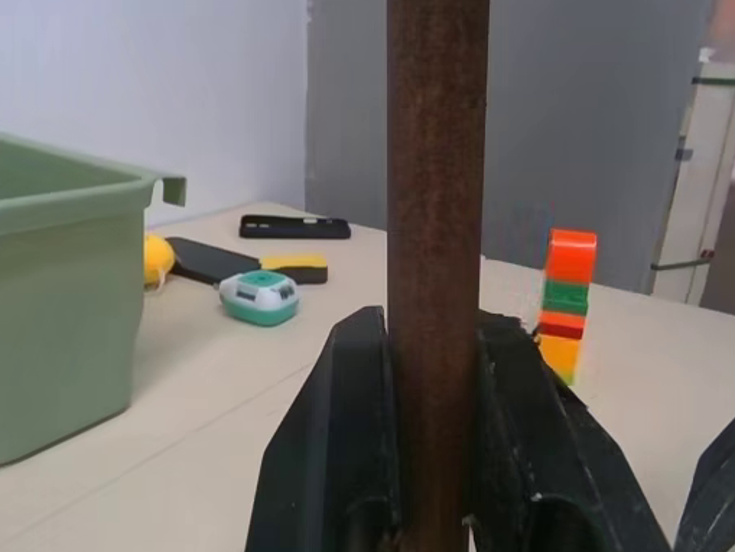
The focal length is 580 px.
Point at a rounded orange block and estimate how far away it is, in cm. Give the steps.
Location: (573, 249)
Opposite edges: (568, 280), (574, 232)
Span in the image = sqrt((574 - 568)^2 + (280 - 232)^2) = 48 px
Actual span: about 3.5 cm
Depth = focal length * actual span / span in the image = 580 * 3.5 / 48 = 42.3 cm
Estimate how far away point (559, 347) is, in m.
0.402
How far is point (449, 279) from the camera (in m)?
0.072
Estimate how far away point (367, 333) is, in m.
0.079
